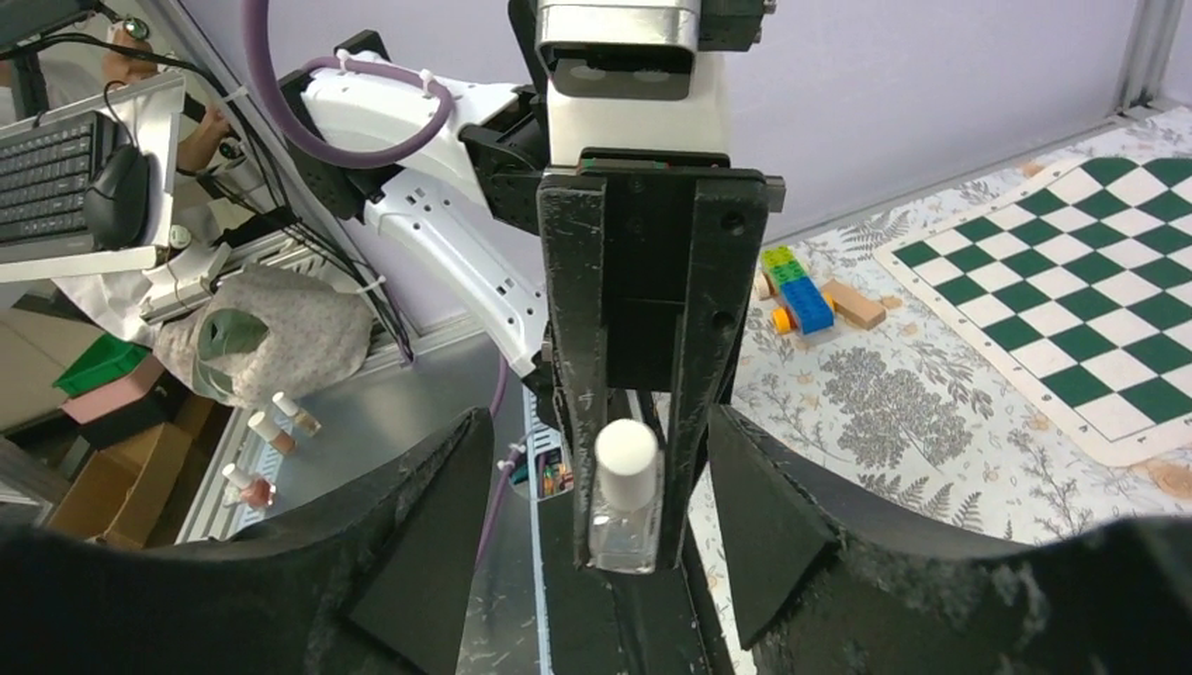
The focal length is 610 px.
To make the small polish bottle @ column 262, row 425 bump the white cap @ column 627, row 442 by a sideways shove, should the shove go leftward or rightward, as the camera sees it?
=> rightward
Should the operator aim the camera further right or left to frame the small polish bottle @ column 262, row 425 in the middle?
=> left
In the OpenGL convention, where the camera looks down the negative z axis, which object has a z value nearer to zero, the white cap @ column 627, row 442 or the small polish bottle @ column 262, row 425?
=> the white cap
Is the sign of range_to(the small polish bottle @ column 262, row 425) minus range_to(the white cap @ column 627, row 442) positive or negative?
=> positive
